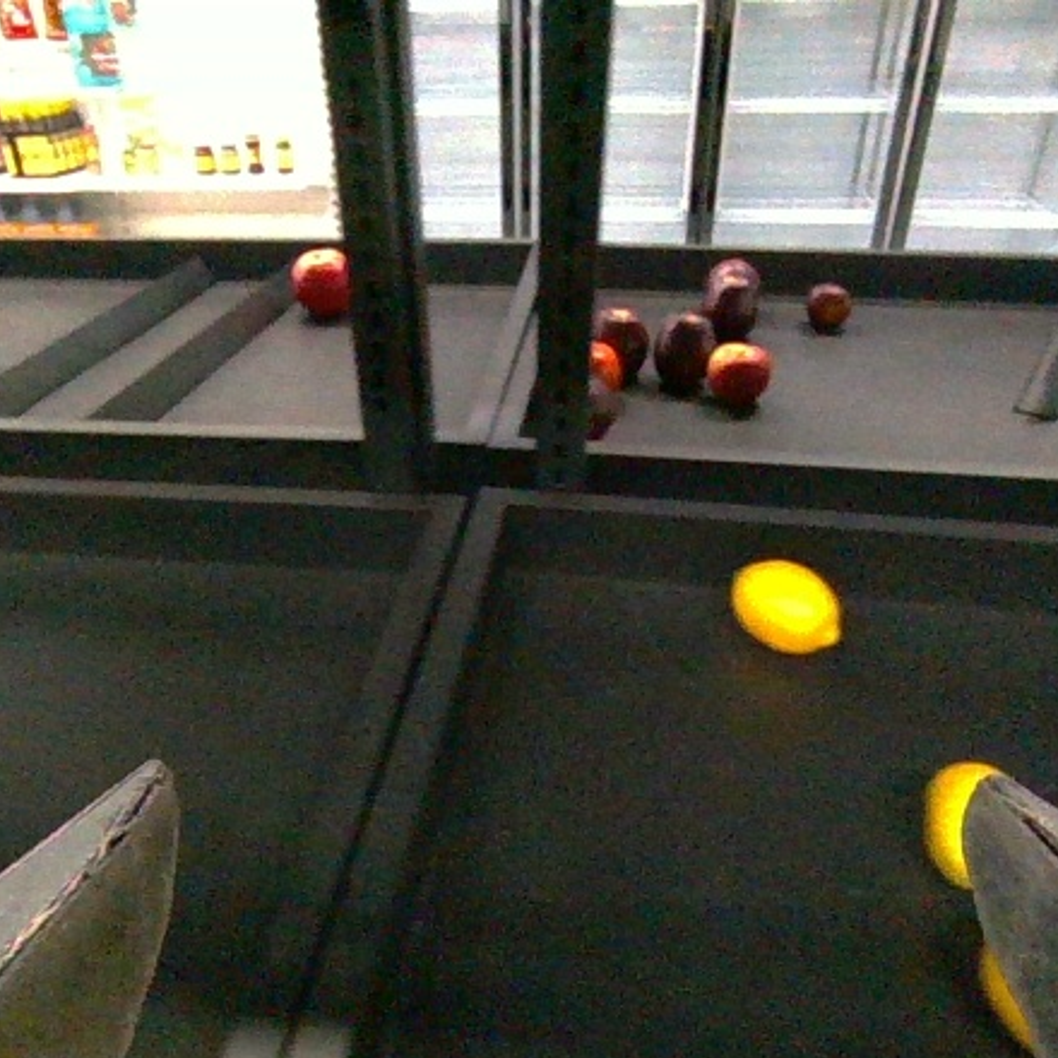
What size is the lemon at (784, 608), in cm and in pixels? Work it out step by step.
Physical size ≈ 8.0 cm
Edge pixels: (734, 608), (837, 608)
Size in pixels = 837 − 734 = 103 px
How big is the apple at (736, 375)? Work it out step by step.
Physical size ≈ 7.2 cm
Edge pixels: (706, 370), (768, 382)
Size in pixels = √((768 − 706)² + (382 − 370)²) = 63 px
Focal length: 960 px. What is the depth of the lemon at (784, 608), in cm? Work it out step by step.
Depth = focal length × physical size / size in pixels = 960 × 8.0 / 103 = 74.6 cm
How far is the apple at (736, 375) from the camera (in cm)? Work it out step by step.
Depth = focal length × physical size / size in pixels = 960 × 7.2 / 63 = 109.7 cm
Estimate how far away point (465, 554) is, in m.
0.78
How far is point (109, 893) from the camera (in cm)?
8.2
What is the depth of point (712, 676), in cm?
73.9
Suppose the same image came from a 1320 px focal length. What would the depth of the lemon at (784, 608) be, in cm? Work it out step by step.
Depth = focal length × physical size / size in pixels = 1320 × 8.0 / 103 = 102.5 cm
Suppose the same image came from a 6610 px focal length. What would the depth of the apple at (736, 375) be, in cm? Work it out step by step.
Depth = focal length × physical size / size in pixels = 6610 × 7.2 / 63 = 755.4 cm
